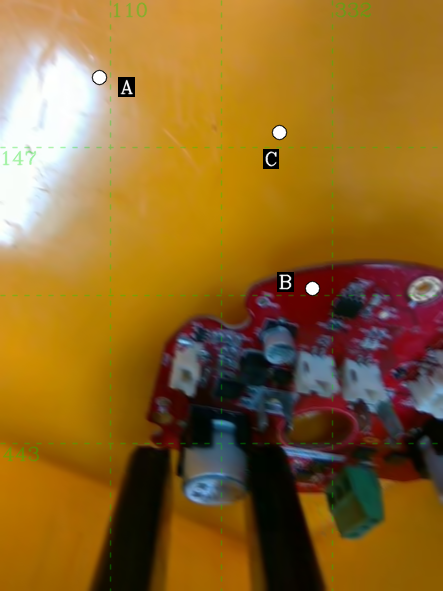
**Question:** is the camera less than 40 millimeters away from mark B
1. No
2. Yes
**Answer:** 1. No

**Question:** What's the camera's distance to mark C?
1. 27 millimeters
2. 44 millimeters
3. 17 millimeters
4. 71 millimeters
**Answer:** 4. 71 millimeters

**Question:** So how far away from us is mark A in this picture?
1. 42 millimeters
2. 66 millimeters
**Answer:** 2. 66 millimeters

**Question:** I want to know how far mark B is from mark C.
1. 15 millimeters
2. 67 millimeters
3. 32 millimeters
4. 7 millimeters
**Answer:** 3. 32 millimeters

